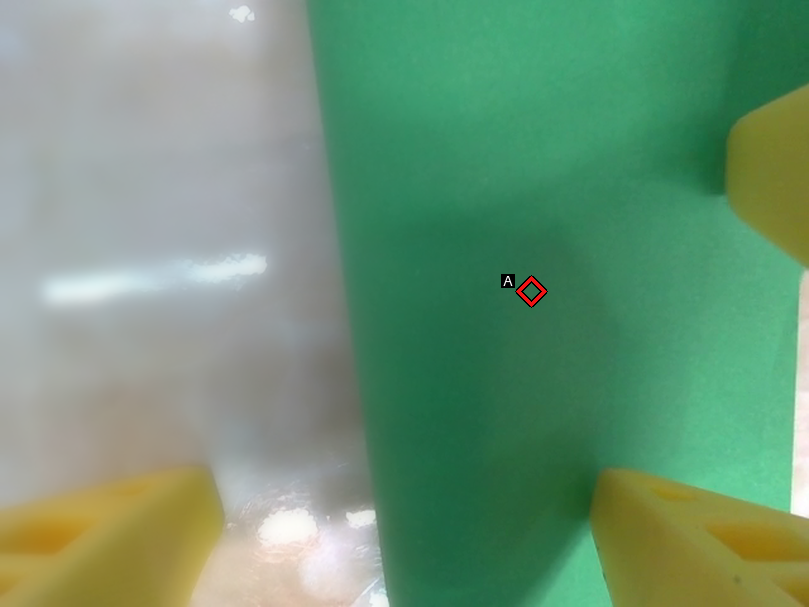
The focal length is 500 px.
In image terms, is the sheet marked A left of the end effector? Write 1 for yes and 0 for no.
0
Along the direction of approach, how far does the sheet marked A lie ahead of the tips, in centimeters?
In the pointing direction, the distance still to close between the jaws and the sheet marked A is 1.0 centimeters.
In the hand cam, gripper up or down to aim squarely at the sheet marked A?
Aiming the end effector at the sheet marked A requires, in the camera image, a move up.
